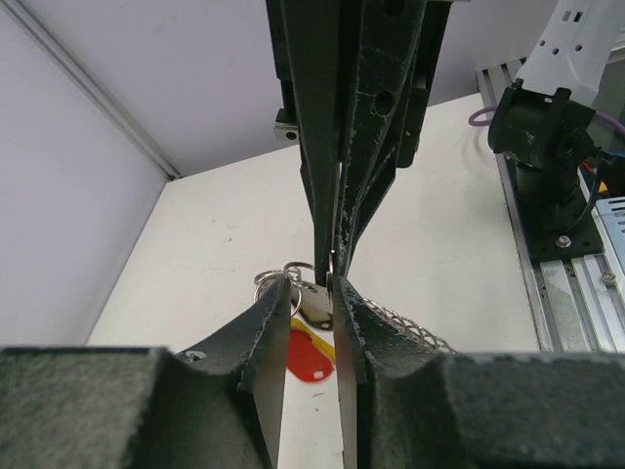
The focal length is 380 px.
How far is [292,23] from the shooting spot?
140mm

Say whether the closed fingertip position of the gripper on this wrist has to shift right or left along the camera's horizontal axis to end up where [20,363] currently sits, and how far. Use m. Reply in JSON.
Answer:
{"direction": "left", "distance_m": 0.027}

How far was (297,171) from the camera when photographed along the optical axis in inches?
28.20

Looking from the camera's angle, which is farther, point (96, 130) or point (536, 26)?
point (96, 130)

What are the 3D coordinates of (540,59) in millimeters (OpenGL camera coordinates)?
(218, 172, -363)

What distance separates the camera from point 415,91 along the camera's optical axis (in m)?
0.175

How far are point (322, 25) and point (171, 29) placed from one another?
0.666 meters

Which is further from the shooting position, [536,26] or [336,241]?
[536,26]

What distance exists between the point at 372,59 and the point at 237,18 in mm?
609

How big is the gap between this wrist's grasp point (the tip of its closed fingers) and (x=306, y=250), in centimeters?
43.6

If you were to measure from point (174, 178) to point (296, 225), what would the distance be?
1.596 ft

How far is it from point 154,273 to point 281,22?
0.649 m

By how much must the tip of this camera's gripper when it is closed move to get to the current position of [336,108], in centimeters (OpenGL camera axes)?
(0.9, 7.0, -0.5)

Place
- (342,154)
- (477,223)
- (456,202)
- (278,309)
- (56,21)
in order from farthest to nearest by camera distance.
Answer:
1. (56,21)
2. (456,202)
3. (477,223)
4. (342,154)
5. (278,309)

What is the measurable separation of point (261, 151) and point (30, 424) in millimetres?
876

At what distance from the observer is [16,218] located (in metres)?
0.633

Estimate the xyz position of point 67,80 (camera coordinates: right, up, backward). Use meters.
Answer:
(-0.489, 0.315, -0.755)

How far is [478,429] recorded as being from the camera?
3.0cm

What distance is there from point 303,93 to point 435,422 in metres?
0.142

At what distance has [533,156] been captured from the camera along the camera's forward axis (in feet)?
1.246

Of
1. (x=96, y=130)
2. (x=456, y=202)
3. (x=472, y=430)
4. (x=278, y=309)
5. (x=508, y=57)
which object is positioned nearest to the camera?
(x=472, y=430)

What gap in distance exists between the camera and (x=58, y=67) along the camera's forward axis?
74.0cm

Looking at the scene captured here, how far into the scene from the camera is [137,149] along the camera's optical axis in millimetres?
888

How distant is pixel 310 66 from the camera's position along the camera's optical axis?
0.148 m

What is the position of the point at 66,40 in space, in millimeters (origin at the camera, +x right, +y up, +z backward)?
(-471, 378, -724)

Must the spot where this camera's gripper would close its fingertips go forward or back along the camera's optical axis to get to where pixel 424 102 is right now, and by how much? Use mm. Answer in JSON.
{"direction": "forward", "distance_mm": 28}

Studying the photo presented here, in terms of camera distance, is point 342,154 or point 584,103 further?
point 584,103
